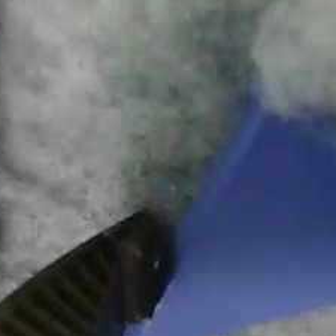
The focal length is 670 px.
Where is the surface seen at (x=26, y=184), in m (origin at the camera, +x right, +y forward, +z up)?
(-0.023, 0.110, -0.003)

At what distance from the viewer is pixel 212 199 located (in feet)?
0.343

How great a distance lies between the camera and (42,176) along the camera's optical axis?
11.0cm

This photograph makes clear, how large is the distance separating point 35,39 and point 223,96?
28 millimetres

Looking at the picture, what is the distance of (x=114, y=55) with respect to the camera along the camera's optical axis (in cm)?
9.7

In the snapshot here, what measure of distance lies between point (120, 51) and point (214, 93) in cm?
1.5

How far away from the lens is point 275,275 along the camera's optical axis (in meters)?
0.110

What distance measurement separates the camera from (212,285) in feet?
0.368

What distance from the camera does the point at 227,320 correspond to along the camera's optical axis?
11.6cm

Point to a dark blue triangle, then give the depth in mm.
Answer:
(271, 236), 106 mm

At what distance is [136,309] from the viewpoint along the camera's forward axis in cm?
11.1

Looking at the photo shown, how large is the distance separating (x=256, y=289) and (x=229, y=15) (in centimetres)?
4.6

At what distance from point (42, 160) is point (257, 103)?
0.035 meters

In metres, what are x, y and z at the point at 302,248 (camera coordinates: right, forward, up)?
(0.021, 0.107, -0.013)

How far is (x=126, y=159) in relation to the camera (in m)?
0.107
